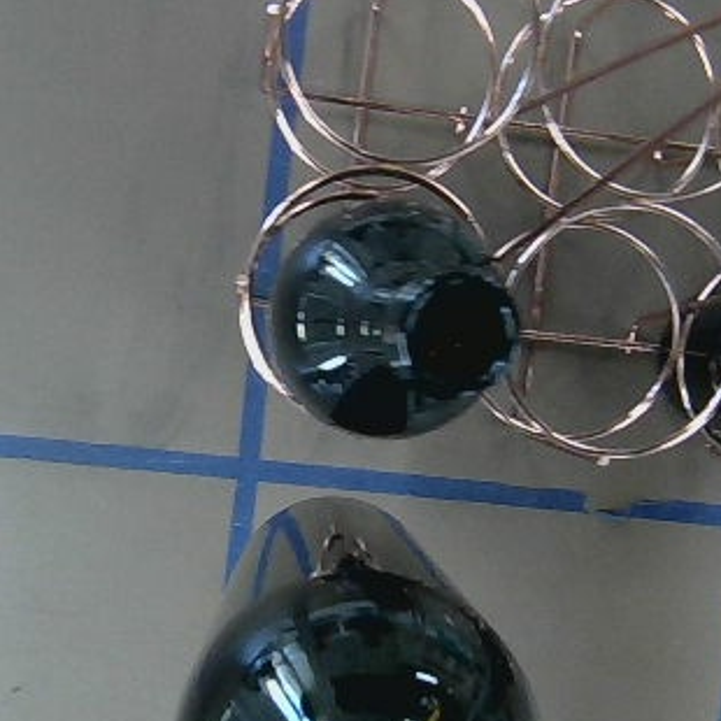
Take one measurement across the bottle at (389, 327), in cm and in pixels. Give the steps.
Physical size: about 6.7 cm
Endpoints: (331, 219), (440, 422)
Size in the image = sqrt((440 - 331)^2 + (422 - 219)^2) = 230 px
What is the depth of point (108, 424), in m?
0.473
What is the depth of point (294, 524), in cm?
28.4
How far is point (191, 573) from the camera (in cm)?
48.3
